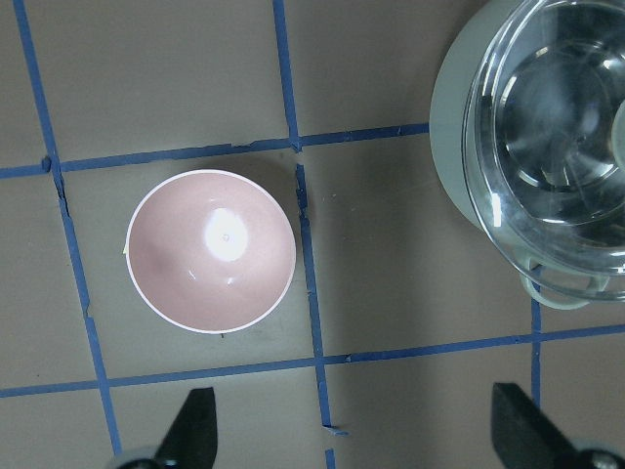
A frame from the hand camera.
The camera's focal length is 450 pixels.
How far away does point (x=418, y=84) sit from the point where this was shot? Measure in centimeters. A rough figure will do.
44 centimeters.
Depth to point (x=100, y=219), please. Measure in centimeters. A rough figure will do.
46 centimeters.
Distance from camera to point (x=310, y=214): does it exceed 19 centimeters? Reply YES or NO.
YES.
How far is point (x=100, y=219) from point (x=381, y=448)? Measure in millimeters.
400 millimeters.
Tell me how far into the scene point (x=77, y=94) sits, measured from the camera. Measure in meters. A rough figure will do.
0.43 meters.
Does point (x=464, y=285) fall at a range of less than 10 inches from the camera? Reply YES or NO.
NO.
